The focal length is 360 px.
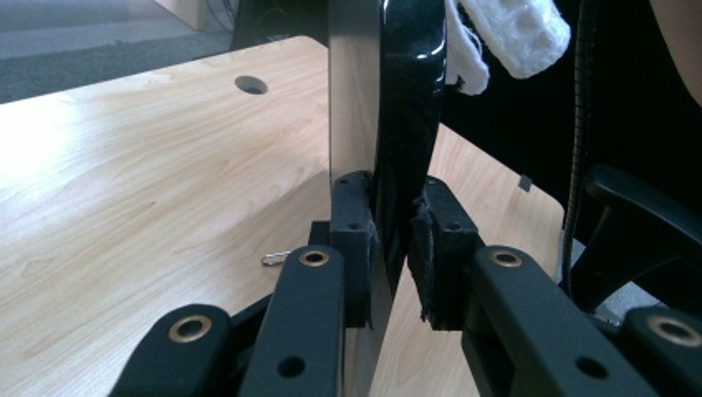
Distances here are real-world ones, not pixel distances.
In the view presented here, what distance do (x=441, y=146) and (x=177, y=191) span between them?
16.77 inches

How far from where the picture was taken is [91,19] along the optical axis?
1603 mm

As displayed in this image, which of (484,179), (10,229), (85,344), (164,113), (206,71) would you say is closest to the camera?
(85,344)

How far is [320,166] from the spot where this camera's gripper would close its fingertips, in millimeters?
365

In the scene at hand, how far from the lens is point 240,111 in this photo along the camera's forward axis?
1.610ft

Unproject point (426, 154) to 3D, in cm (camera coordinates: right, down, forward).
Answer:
(1.7, -1.0, 8.1)

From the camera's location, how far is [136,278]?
0.961 feet

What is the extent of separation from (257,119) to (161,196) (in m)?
0.18

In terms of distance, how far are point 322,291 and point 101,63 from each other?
178.7 cm

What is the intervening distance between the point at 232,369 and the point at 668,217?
53.3 cm

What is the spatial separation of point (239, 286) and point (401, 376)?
0.541ft

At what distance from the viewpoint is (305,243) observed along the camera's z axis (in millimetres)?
378

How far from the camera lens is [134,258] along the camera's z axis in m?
0.30

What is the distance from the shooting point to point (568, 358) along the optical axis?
5.0 cm

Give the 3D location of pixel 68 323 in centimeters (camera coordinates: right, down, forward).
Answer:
(-20.2, 9.0, 25.5)

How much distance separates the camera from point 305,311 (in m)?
0.06

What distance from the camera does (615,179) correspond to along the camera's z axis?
45.6 cm

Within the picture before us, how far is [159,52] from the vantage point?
1.63m

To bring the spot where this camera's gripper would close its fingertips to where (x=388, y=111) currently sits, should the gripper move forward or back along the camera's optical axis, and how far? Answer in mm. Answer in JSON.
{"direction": "back", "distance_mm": 36}

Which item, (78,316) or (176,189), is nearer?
(78,316)

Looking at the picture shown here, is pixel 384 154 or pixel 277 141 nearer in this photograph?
pixel 384 154

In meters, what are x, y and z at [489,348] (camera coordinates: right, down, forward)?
(0.028, 0.030, 0.071)

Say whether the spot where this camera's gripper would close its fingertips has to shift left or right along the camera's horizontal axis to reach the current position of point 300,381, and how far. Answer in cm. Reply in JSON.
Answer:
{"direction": "left", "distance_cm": 1.6}

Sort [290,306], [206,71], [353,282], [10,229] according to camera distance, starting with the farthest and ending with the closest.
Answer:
[206,71]
[10,229]
[353,282]
[290,306]

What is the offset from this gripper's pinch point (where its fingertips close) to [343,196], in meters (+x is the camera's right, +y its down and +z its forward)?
(-0.012, -0.003, -0.017)

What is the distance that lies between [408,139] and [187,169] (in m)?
0.36

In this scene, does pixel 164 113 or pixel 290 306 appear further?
pixel 164 113
